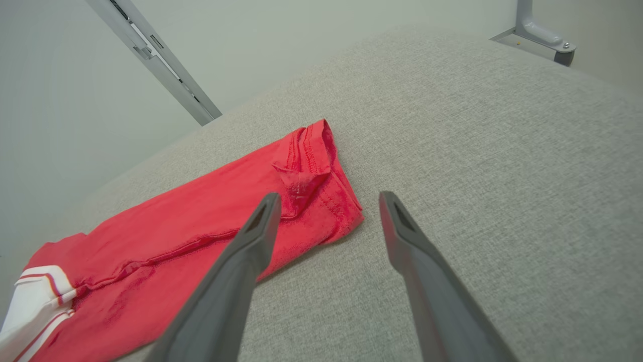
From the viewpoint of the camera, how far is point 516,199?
0.483 ft

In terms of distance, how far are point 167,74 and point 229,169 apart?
0.552 meters

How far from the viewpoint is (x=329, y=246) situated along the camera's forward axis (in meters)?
0.173

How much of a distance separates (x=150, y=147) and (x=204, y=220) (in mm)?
671

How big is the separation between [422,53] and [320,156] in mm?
208

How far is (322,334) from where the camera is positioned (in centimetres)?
14.4

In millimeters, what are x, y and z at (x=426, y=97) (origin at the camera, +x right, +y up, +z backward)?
(100, 80, -235)

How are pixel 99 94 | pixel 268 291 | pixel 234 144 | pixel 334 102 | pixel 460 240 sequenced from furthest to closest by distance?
pixel 99 94
pixel 234 144
pixel 334 102
pixel 268 291
pixel 460 240

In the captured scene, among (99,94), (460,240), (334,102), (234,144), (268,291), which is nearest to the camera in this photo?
(460,240)

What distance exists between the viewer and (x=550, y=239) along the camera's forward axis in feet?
0.424

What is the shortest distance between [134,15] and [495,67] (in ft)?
2.382

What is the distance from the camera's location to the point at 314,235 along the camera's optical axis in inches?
6.74

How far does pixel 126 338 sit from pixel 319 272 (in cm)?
15.7

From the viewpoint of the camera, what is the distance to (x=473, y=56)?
0.846 feet

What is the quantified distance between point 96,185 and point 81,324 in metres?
0.780

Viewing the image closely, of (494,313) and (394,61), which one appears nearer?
(494,313)

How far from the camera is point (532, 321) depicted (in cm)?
11.5

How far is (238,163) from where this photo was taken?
258 mm

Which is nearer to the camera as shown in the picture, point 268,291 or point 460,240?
point 460,240

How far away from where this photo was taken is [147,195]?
1.049 feet

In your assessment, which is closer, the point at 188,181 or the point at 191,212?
the point at 191,212

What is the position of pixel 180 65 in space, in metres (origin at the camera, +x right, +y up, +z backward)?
(-0.367, 0.300, -0.632)

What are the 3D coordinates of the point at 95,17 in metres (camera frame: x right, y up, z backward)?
(-0.506, 0.366, -0.521)
